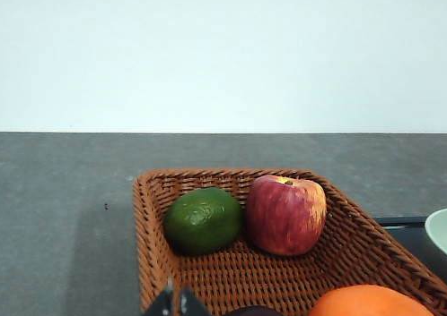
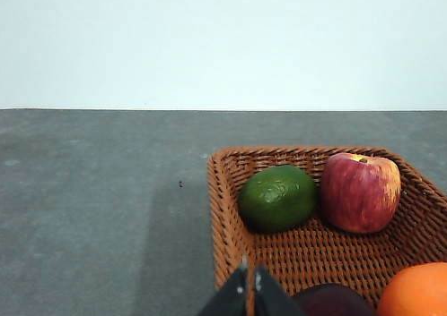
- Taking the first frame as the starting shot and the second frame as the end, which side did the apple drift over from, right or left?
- Left
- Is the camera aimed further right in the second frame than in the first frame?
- No
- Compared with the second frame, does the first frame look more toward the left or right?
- Right
